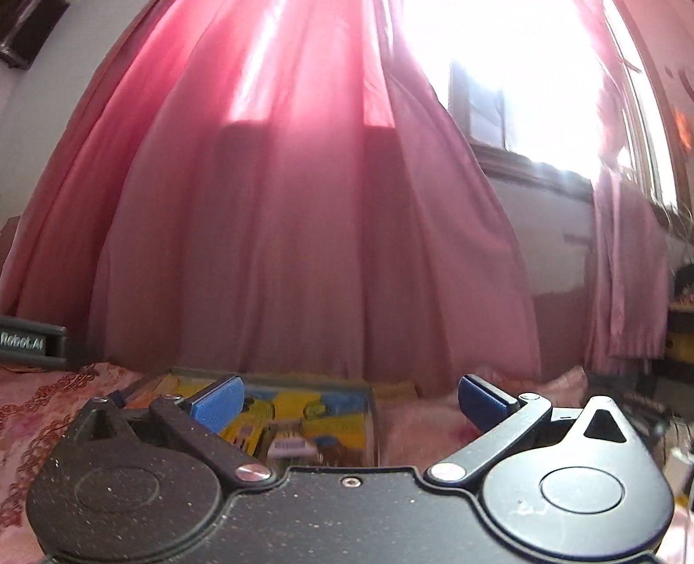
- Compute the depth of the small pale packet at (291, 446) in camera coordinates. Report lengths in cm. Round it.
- Approx. 29 centimeters.
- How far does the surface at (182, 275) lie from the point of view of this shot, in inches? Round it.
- Approx. 24 inches.
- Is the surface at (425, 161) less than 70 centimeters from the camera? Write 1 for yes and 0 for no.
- 1
